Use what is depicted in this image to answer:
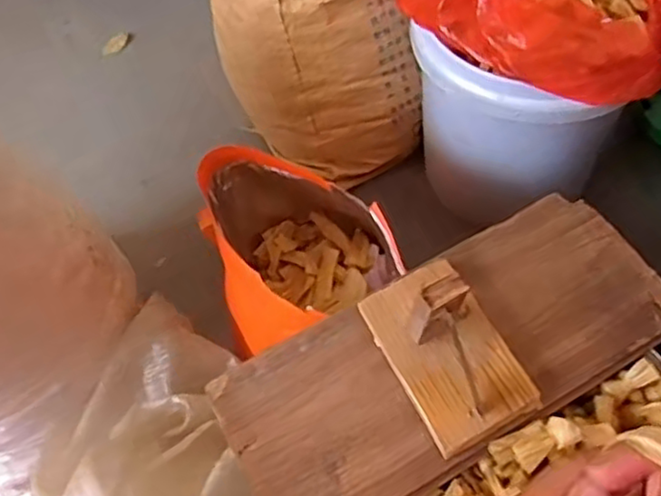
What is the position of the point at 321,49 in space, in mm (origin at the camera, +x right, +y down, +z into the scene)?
(-12, -268, 877)

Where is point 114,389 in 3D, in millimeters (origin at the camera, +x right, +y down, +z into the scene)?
(-231, 148, 737)

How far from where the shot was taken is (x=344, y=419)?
0.559 m

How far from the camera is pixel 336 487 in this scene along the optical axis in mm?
537

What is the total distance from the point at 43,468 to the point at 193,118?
62.6cm

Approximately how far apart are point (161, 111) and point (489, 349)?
80.3cm

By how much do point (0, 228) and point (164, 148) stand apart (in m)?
0.559

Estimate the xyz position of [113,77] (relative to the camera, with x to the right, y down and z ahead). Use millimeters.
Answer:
(-400, -318, 1217)

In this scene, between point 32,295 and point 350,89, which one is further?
point 350,89

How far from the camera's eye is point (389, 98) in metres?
0.957

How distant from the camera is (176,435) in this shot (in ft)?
2.469

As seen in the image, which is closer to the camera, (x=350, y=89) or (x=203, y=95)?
(x=350, y=89)

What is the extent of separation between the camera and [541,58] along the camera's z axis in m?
0.691

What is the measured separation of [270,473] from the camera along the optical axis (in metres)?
0.548

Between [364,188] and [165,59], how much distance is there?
1.511 ft

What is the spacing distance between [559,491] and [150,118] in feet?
3.298

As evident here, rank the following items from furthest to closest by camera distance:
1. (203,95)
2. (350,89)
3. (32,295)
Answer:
1. (203,95)
2. (350,89)
3. (32,295)

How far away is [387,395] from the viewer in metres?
0.569

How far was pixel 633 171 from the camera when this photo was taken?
101.7 centimetres

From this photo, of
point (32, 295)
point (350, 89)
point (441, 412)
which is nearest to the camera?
point (441, 412)

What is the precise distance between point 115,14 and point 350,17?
0.657m

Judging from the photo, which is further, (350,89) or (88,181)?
(88,181)

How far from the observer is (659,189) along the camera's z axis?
1.033 m
